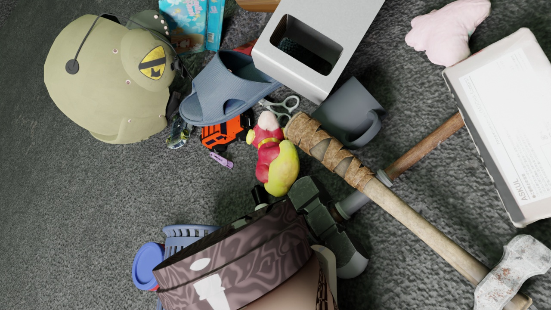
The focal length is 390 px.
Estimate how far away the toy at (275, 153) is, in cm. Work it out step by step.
Edges: (261, 112), (285, 194)
Real span across the line of sight ≈ 13.2 cm
Span in pixels = √((285 - 261)² + (194 - 112)²) = 85 px
Depth = focal length × real span / span in pixels = 390 × 13.2 / 85 = 60.6 cm
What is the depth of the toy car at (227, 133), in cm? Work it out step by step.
Edges: (200, 141), (254, 120)
Real span across the line of sight ≈ 10.2 cm
Span in pixels = √((254 - 200)² + (141 - 120)²) = 58 px
Depth = focal length × real span / span in pixels = 390 × 10.2 / 58 = 68.6 cm
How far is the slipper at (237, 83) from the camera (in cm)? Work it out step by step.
Edges: (252, 56), (191, 124)
Real span across the line of sight ≈ 15.3 cm
Span in pixels = √((252 - 191)² + (124 - 56)²) = 91 px
Depth = focal length × real span / span in pixels = 390 × 15.3 / 91 = 65.6 cm
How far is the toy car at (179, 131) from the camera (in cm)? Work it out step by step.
Edges: (183, 118), (169, 148)
Real span across the line of sight ≈ 6.6 cm
Span in pixels = √((183 - 169)² + (148 - 118)²) = 33 px
Depth = focal length × real span / span in pixels = 390 × 6.6 / 33 = 78.0 cm
